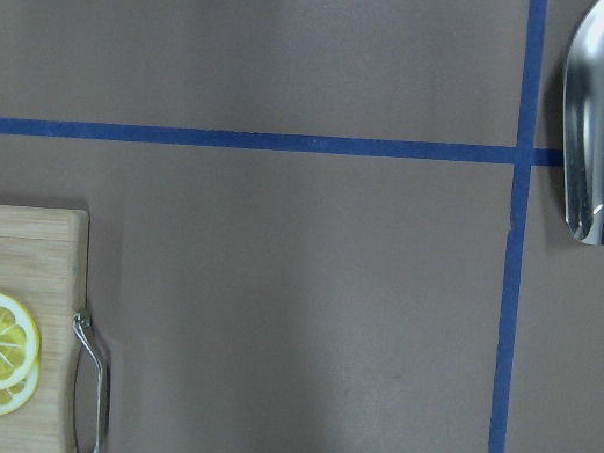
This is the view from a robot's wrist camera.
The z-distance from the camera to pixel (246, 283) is 33 centimeters.
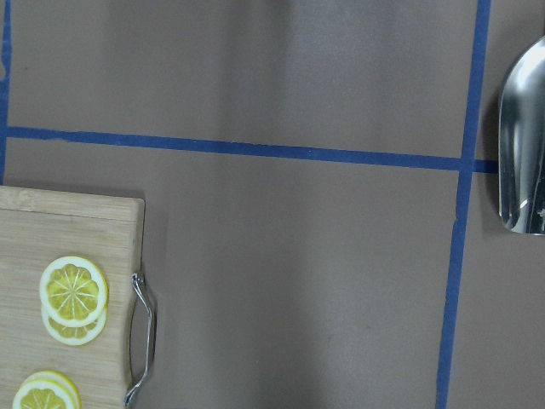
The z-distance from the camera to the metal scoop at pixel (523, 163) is 29 centimeters.
